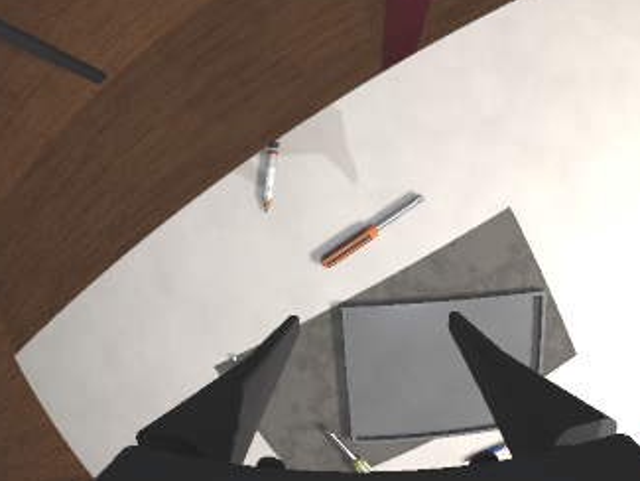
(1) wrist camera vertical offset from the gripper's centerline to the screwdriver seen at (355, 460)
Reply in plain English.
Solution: On the wrist cam picture, the screwdriver seen at (355, 460) is away from where the fingers aim, vertically, by 297 mm down.
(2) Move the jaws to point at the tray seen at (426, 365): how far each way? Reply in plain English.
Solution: To line the gripper up with the tray, it should move 68 mm to the right and 156 mm down.
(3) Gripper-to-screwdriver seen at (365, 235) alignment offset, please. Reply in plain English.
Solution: Depth aside, aligning with the screwdriver seen at (365, 235) needs a move of 8 mm to the left and 10 mm up.
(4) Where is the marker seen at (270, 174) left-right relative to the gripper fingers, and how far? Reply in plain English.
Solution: Centering the tool tip on the marker seen at (270, 174) calls for a sideways translation of 120 mm to the left.
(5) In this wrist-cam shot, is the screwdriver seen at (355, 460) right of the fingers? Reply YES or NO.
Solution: NO.
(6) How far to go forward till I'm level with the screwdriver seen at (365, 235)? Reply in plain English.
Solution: Measured along the approach axis, the fingertips are short of the screwdriver seen at (365, 235) by 276 mm.
